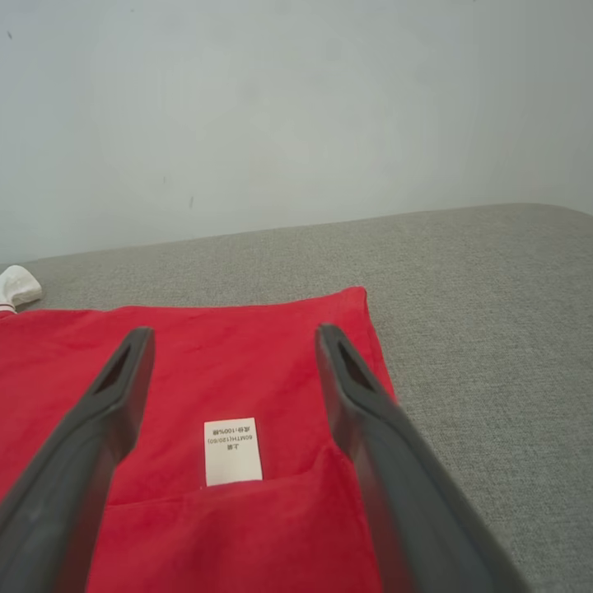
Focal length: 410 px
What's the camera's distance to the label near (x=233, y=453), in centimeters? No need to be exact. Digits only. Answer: 19
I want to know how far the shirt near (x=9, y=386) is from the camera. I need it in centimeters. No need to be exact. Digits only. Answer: 26
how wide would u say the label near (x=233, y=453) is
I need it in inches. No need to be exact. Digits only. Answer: 1
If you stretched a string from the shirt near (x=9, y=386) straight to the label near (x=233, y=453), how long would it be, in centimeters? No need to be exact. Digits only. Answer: 16
